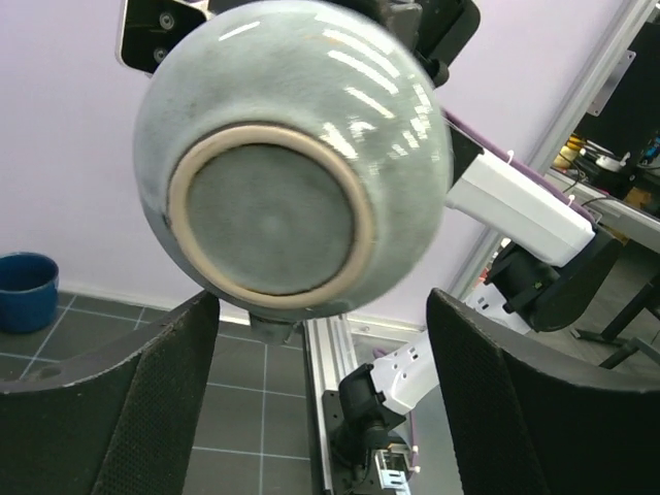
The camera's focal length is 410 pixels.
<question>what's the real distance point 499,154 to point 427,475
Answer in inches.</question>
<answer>19.5in</answer>
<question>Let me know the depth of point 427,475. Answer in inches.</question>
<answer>24.0in</answer>
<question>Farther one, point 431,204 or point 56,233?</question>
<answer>point 56,233</answer>
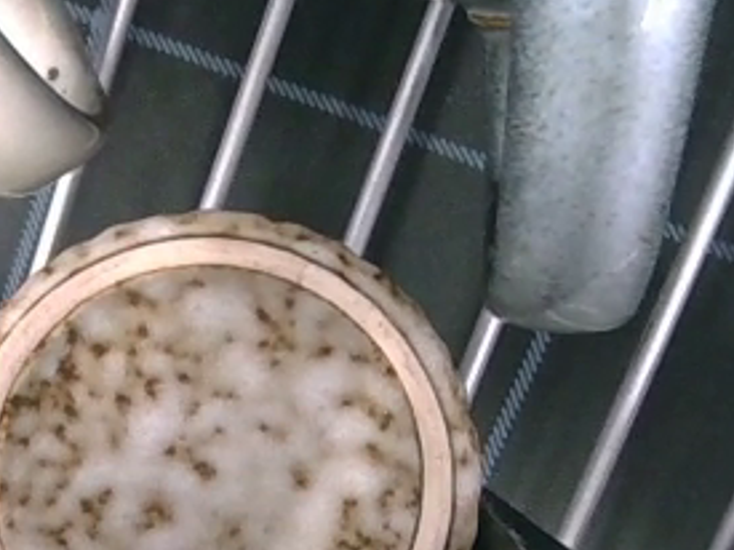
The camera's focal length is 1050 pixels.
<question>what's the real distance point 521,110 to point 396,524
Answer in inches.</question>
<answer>1.9in</answer>
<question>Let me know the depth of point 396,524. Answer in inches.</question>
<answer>4.7in</answer>
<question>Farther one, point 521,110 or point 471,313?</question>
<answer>point 471,313</answer>
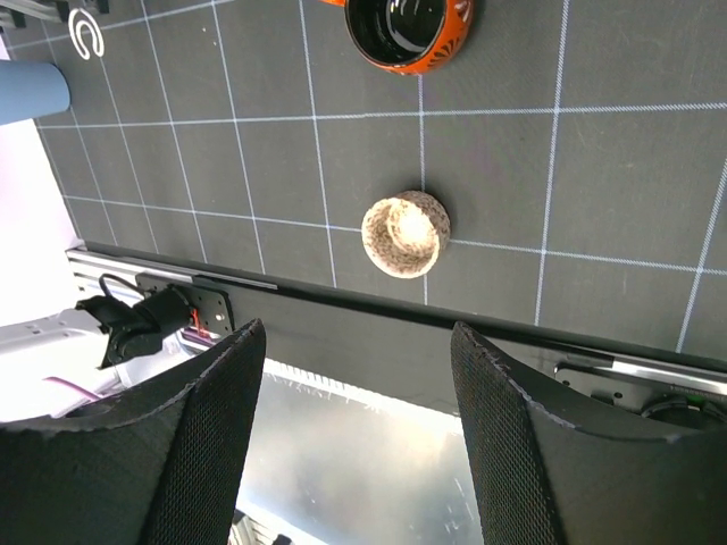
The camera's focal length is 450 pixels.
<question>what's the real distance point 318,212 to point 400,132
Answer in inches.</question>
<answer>5.0in</answer>
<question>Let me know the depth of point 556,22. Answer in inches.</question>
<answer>11.5in</answer>
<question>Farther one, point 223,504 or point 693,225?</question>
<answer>point 693,225</answer>
